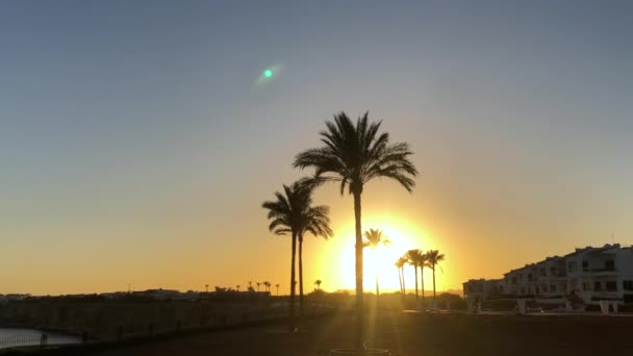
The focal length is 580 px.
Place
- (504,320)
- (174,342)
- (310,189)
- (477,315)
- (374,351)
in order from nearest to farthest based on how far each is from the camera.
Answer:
(374,351) < (310,189) < (174,342) < (504,320) < (477,315)

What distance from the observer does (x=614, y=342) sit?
101ft

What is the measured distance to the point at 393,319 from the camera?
211 feet

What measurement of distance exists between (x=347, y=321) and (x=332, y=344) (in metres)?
30.4

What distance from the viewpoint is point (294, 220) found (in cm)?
4734

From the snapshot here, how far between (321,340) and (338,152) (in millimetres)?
15450

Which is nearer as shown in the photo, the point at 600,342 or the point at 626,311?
the point at 600,342

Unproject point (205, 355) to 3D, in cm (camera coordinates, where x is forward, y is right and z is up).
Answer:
(2838, -540, -865)

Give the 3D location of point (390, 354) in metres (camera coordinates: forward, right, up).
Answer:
(25.56, 3.27, -7.74)

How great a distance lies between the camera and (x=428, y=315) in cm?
7025

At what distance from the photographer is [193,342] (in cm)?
3669

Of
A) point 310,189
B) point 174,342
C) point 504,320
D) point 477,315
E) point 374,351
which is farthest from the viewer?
point 477,315

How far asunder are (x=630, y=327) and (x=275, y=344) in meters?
23.8

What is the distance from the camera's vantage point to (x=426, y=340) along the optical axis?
115 feet

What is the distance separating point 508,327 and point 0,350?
3477 cm

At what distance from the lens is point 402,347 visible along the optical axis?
3084 centimetres

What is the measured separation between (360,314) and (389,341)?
11235 millimetres

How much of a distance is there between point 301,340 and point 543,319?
24.6m

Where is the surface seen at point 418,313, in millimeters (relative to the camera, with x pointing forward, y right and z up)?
(77938, 13580, -18176)

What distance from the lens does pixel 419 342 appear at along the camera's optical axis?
1324 inches

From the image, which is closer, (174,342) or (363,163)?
(363,163)

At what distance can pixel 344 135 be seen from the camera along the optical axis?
25.8m
